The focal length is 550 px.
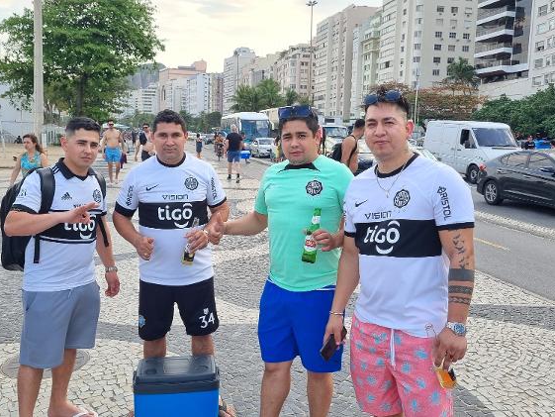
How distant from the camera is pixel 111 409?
3.59 m

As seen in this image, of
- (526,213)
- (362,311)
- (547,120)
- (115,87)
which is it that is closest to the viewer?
(362,311)

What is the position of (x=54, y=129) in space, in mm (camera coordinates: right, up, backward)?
(-16120, 5730, -39490)

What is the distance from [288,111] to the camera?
327 centimetres

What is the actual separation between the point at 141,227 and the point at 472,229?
210 centimetres

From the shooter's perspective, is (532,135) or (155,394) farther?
(532,135)

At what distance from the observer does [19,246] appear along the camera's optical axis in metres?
3.31

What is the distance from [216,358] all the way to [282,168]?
1.89 metres

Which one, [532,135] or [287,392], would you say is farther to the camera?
[532,135]

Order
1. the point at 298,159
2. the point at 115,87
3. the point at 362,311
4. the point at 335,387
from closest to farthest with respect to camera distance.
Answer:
1. the point at 362,311
2. the point at 298,159
3. the point at 335,387
4. the point at 115,87

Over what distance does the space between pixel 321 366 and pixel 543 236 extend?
8855mm

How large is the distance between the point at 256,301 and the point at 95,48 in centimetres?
3177

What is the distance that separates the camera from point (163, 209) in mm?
3516

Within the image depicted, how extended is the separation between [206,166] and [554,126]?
167 feet

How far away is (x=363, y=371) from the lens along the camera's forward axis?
2635mm

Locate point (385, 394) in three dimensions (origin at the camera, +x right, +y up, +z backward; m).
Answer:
(0.51, -0.88, -2.61)

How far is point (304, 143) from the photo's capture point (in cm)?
319

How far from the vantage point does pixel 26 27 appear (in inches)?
1365

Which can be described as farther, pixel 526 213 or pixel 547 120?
pixel 547 120

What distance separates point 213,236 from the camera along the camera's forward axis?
140 inches

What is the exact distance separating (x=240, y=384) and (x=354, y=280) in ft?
5.26

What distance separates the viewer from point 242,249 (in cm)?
879

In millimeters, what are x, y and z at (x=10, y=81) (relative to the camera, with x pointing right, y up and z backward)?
(-18190, 8623, -37067)
